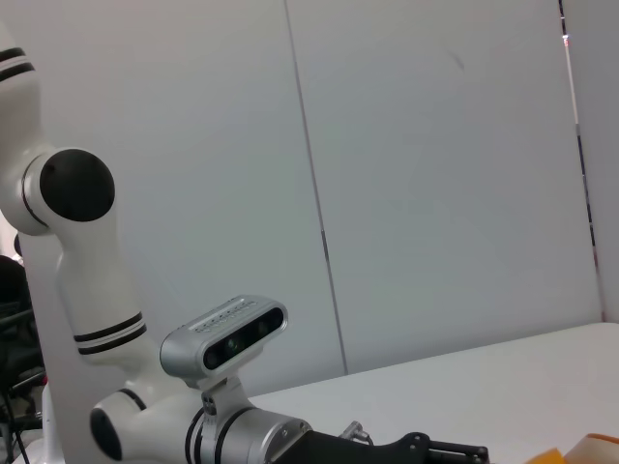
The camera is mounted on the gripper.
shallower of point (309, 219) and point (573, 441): Point (573, 441).
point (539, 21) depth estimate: 92 cm.
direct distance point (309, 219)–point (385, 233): 12 cm.
